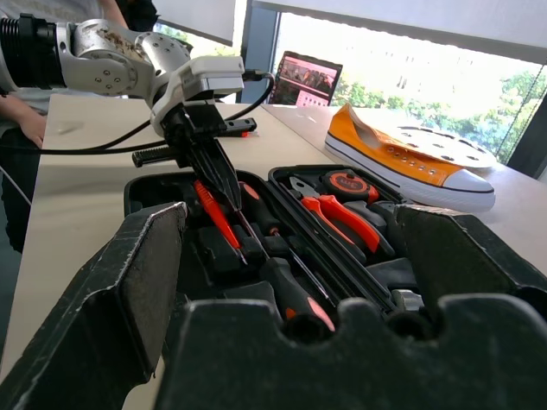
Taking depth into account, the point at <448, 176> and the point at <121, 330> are 0.47 meters apart.
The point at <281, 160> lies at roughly 0.49 meters from the camera.
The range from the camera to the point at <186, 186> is 0.32 meters.
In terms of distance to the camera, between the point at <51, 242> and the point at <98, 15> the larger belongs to the point at <98, 15>.
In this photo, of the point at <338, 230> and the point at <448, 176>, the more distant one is the point at <448, 176>.
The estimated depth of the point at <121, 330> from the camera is 0.06 meters.
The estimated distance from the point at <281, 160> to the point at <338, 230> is 0.22 meters.
